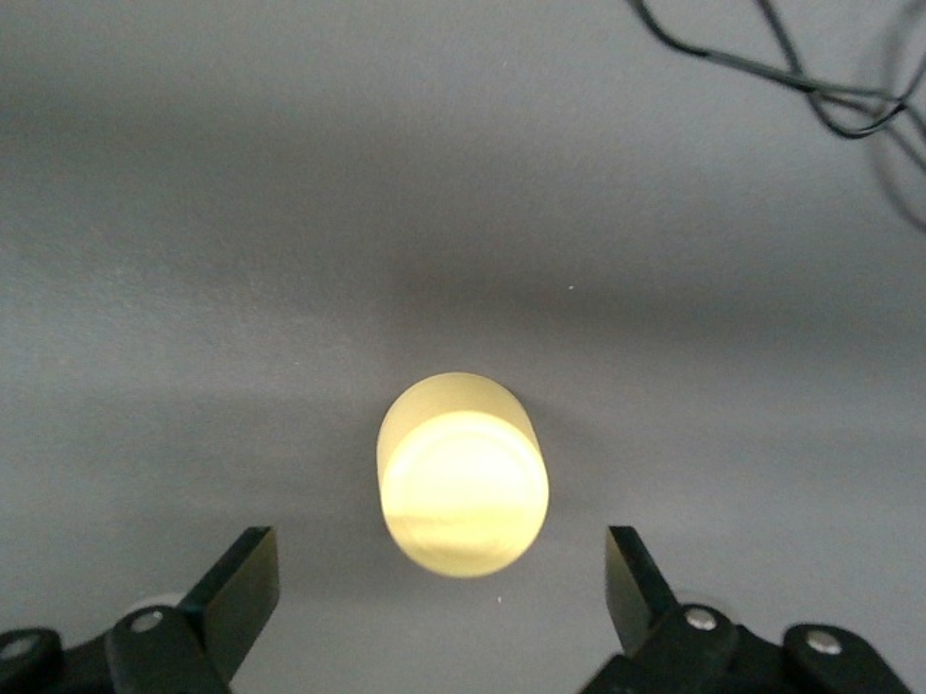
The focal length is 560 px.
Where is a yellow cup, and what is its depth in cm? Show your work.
Pixel: (465, 492)
Endpoints: (380, 488), (541, 461)
Span in pixels = sqrt((541 - 380)^2 + (488 - 461)^2) = 163 px
Real span ≈ 5.6 cm
Depth = focal length * real span / span in pixels = 560 * 5.6 / 163 = 19.2 cm
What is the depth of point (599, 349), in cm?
28.3
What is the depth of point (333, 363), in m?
0.273
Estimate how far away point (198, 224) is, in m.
0.269
